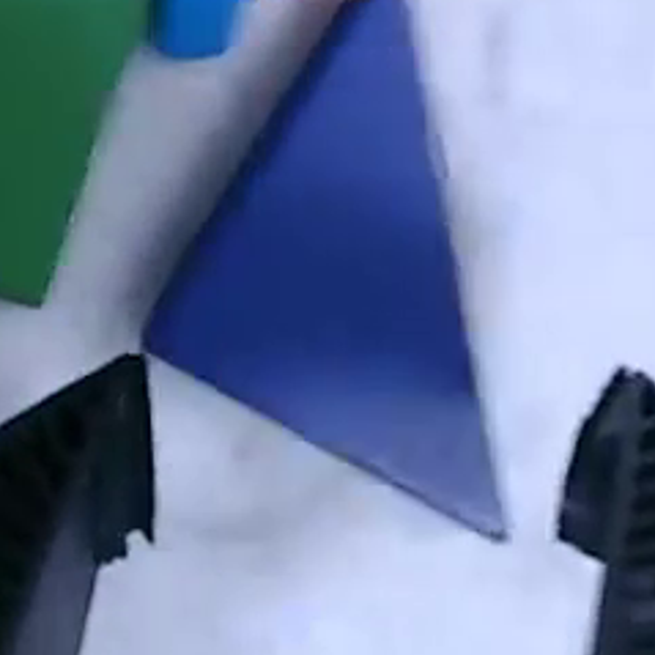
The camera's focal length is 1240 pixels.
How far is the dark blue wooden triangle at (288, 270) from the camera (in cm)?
13.5
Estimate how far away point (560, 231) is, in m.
0.14
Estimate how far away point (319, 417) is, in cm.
13.5
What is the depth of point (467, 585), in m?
0.14
